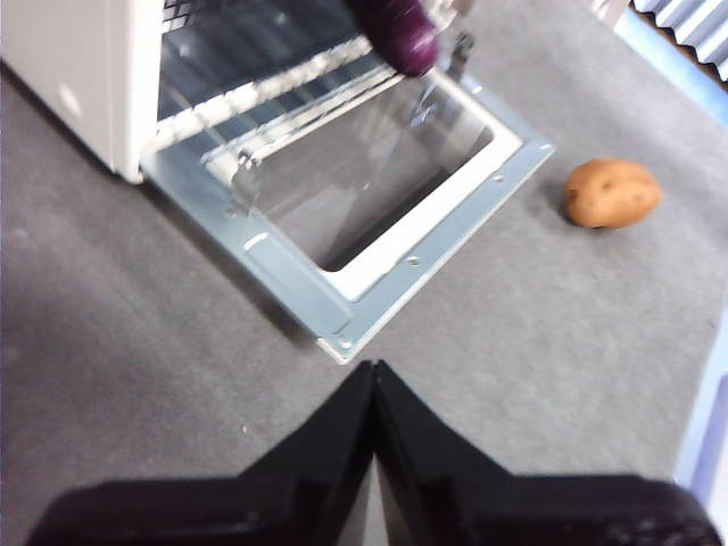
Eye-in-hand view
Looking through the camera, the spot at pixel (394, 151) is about 44 cm away.
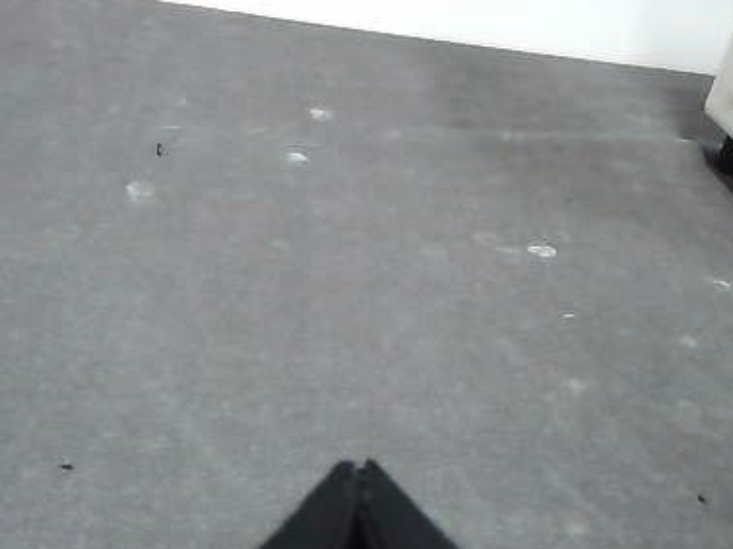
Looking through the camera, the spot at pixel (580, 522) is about 29 cm away.
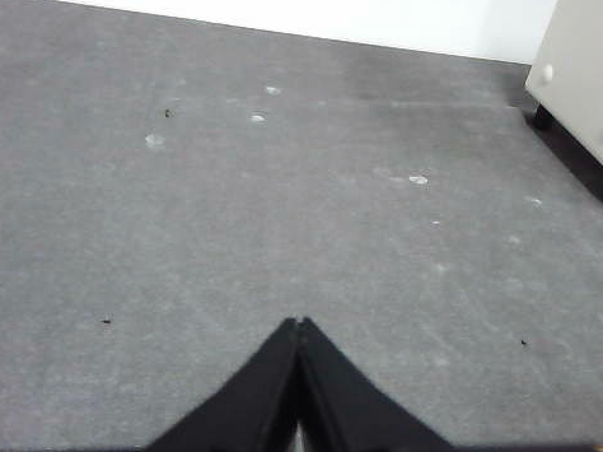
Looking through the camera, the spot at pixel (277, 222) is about 37 cm away.
